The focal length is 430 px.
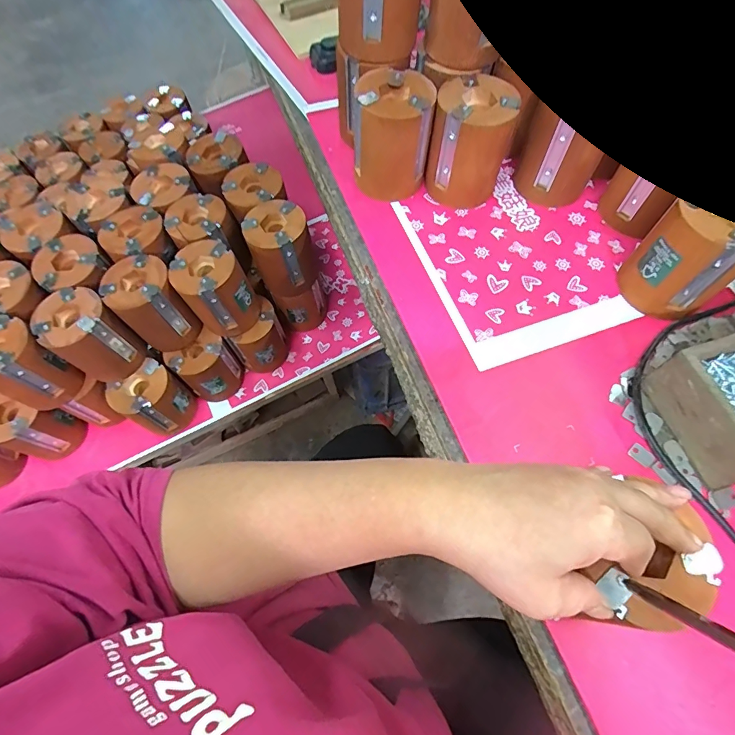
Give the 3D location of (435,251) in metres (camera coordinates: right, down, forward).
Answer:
(0.072, -0.124, 0.456)

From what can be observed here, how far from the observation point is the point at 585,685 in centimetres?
29.0

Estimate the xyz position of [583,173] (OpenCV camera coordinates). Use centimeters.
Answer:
(22.5, -20.2, 44.6)

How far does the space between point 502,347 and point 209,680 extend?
33.3 cm

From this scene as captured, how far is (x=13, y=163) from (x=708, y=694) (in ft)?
3.904

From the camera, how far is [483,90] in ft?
1.416

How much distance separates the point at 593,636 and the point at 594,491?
0.586 ft

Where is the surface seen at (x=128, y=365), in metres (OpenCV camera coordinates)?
(-0.316, -0.003, 0.567)

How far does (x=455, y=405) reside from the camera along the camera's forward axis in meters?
0.380

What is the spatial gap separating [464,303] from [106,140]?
80.0cm

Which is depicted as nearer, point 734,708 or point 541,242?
point 734,708

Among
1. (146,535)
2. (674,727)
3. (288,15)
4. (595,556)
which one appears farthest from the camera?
(288,15)

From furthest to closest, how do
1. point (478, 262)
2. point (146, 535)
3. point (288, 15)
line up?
point (288, 15) → point (478, 262) → point (146, 535)

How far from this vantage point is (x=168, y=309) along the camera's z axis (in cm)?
52.2

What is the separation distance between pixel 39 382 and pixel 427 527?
0.522 meters

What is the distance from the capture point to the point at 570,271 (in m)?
0.445

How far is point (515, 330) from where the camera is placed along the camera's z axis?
0.414 meters

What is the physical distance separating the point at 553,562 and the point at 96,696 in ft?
0.605

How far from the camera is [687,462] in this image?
35.0 centimetres

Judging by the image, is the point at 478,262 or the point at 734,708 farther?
the point at 478,262

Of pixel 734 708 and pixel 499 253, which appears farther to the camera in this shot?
pixel 499 253

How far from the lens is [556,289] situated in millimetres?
435

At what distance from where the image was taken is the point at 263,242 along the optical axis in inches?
20.60
